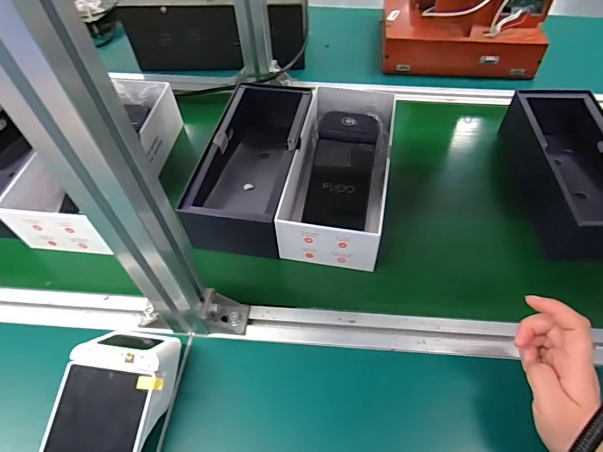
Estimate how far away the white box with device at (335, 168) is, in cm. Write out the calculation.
Edge pixels: (347, 88), (323, 265)
Physical span ≈ 23.8 cm
Span in the image = √((347 − 323)² + (265 − 88)²) = 179 px
Focal length ≈ 400 px
Distance = focal length × physical span ÷ span in the image = 400 × 23.8 ÷ 179 = 53.2 cm
